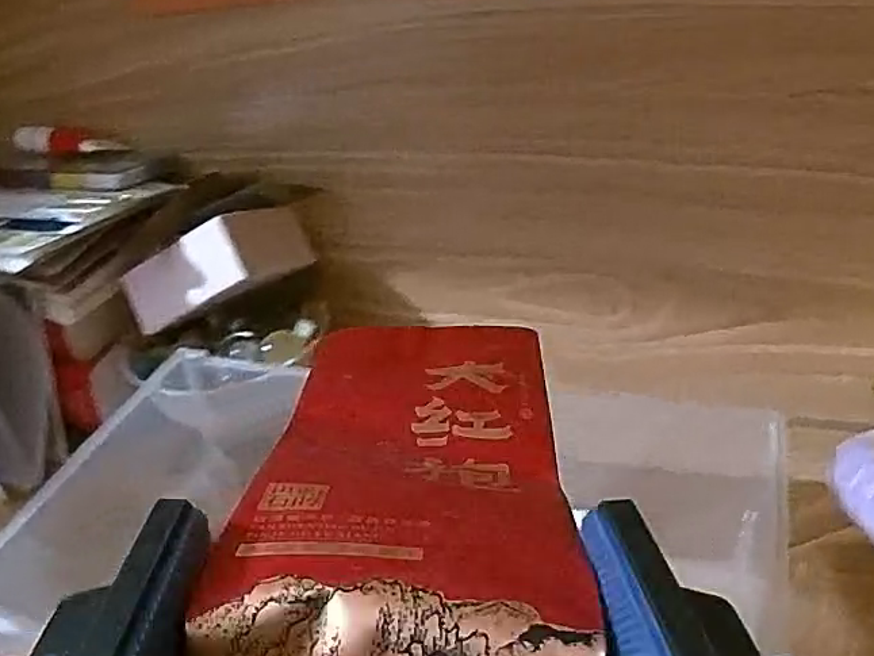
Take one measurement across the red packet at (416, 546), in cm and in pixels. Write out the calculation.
Physical span ≈ 5.1 cm
Endpoints: (221, 536), (585, 555)
Apparent span = sqrt((585 - 221)^2 + (555 - 536)^2) = 364 px
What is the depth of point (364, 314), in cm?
45.8
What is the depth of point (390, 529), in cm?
11.7
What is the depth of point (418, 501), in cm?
12.6
